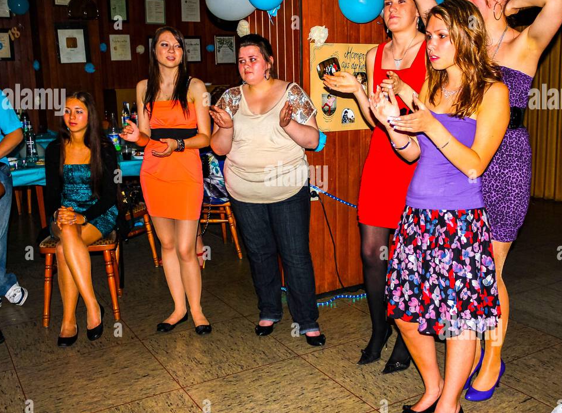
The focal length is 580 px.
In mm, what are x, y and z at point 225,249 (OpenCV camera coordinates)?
(-503, 387, 5317)

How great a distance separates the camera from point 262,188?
3.12m

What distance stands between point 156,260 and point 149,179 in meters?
1.65

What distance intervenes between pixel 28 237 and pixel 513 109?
16.6 ft

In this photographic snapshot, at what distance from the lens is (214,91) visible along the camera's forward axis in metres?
4.91

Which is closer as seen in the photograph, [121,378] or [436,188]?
[436,188]

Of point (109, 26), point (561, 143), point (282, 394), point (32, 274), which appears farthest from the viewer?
point (109, 26)

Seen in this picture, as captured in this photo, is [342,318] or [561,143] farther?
[561,143]

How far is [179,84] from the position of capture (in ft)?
11.0

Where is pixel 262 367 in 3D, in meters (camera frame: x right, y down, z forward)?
(-0.09, 0.83, 3.00)

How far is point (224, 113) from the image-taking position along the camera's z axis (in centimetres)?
298

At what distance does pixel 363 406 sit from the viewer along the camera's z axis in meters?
2.59

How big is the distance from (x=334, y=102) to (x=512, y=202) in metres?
1.66

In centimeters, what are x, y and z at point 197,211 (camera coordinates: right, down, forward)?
(-48, 3, 339)

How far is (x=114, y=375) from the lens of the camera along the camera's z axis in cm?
297

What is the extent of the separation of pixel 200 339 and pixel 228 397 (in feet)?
2.34

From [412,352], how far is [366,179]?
838 millimetres

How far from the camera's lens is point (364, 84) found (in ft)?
12.5

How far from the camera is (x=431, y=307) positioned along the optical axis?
2148 mm

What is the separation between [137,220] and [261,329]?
3.14 meters

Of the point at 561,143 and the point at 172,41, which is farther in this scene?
the point at 561,143

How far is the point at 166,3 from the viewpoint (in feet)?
31.5

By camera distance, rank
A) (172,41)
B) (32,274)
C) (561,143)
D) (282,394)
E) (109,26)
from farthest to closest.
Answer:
1. (109,26)
2. (561,143)
3. (32,274)
4. (172,41)
5. (282,394)
